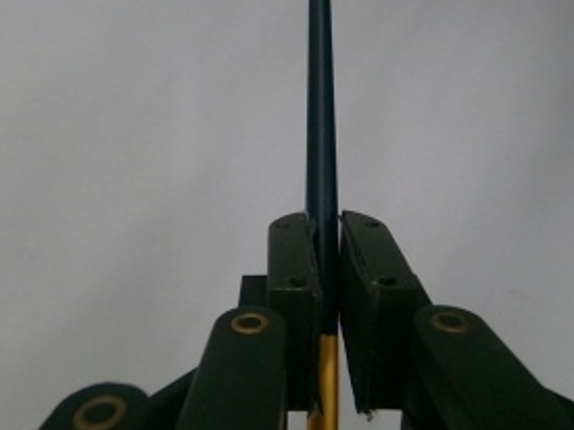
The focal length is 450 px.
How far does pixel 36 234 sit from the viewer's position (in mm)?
176

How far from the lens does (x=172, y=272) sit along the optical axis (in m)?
0.17

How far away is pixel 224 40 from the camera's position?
21.8cm

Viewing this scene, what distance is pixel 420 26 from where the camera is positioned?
0.753 ft

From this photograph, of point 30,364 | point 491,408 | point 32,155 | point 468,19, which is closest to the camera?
point 491,408

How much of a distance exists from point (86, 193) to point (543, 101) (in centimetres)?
21.1

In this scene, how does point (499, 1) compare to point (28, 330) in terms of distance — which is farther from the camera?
point (499, 1)

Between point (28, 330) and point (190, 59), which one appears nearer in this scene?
point (28, 330)

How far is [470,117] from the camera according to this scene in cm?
21.0

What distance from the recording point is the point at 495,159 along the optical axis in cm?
20.2

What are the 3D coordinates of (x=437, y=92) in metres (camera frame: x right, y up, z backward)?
(0.070, 0.057, -0.214)

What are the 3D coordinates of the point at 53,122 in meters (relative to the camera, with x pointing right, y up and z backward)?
(-0.102, 0.040, -0.195)

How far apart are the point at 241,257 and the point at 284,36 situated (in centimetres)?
11.4

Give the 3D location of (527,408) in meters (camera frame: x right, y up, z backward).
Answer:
(0.027, -0.022, -0.050)

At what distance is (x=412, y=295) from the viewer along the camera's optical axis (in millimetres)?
72

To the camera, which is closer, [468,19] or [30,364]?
[30,364]

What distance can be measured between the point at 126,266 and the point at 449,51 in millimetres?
181

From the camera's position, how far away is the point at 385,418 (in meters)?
0.16

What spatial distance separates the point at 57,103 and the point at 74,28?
43mm

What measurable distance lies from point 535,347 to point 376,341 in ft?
0.43

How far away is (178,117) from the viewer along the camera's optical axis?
200mm

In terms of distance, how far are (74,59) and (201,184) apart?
3.51 inches

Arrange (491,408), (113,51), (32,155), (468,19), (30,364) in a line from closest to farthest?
(491,408) < (30,364) < (32,155) < (113,51) < (468,19)
